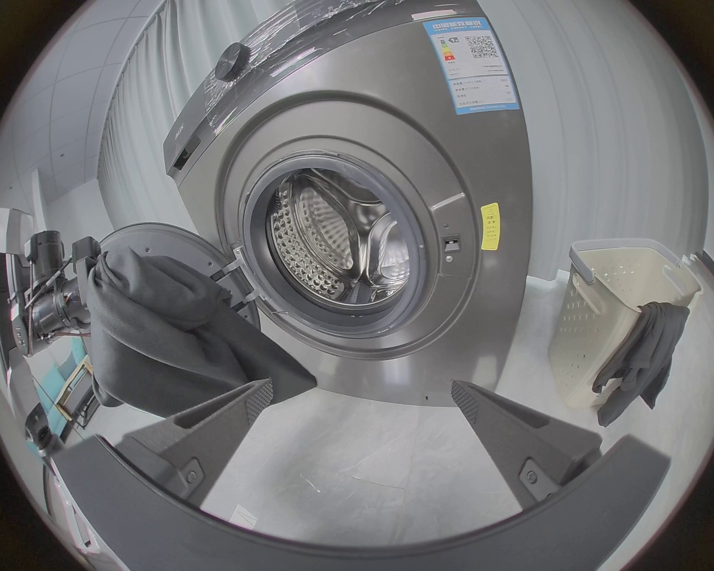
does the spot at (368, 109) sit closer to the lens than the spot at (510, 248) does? yes
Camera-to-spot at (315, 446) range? 0.453 m
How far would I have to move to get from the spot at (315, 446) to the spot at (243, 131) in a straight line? 0.734 m
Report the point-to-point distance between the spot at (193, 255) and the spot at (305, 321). 0.263 m
